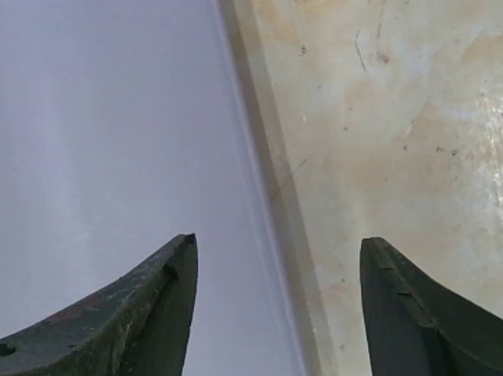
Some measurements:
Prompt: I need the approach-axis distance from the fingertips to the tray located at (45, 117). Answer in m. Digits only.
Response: 0.083

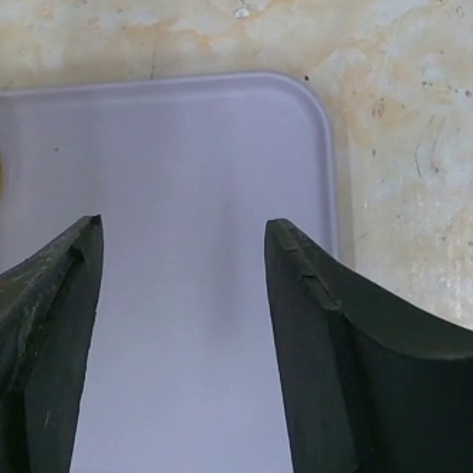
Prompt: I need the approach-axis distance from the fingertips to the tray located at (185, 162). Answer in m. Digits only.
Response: 0.108

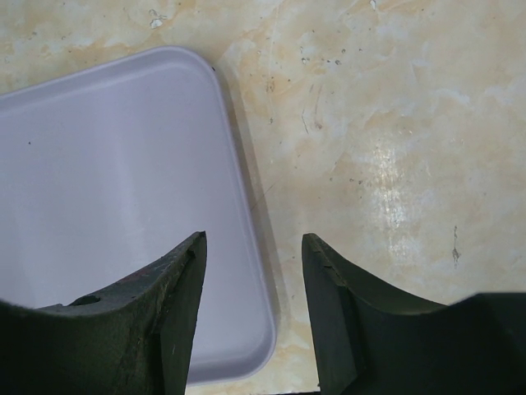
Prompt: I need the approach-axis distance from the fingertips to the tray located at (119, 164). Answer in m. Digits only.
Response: 0.080

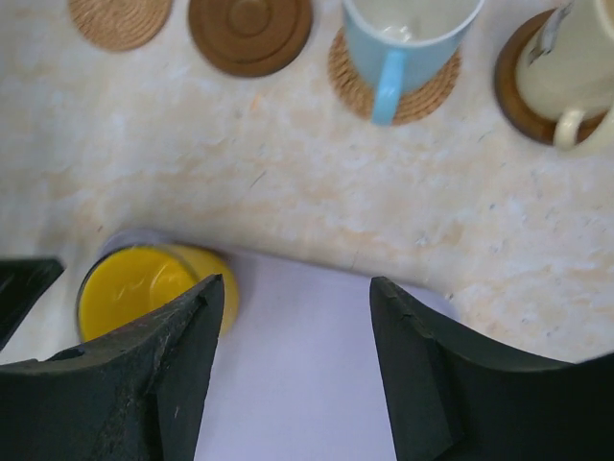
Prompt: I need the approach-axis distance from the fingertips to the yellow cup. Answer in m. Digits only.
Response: 0.057

